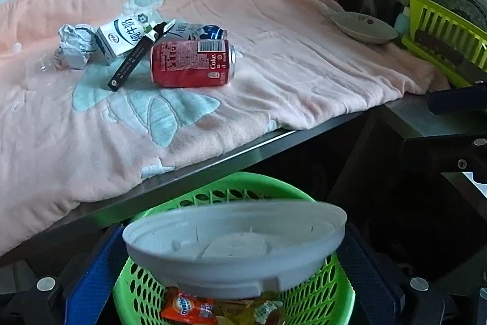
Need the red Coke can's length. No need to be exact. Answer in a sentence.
Measured along its longest side, the red Coke can is about 11 centimeters.

